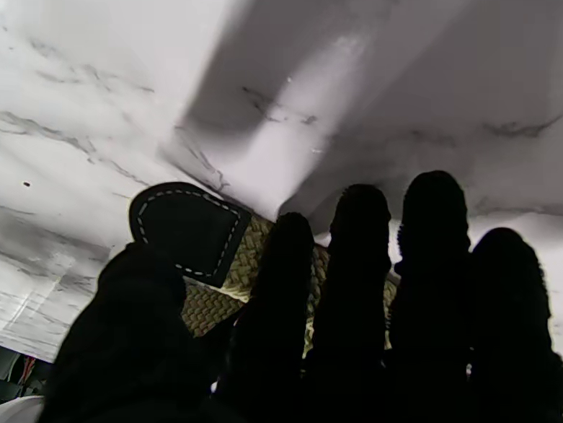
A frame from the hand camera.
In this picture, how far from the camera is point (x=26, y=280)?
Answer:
0.347 meters
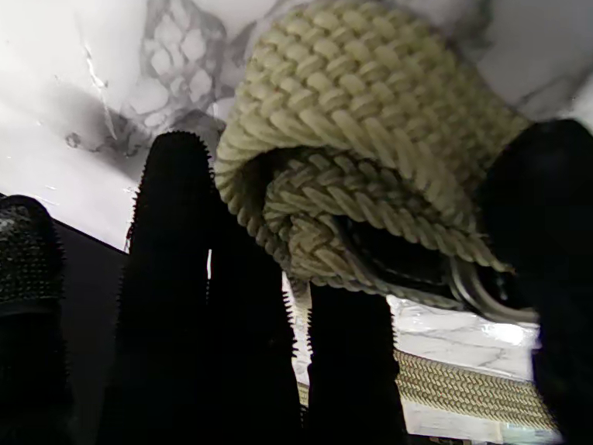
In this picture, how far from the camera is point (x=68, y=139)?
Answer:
0.123 meters
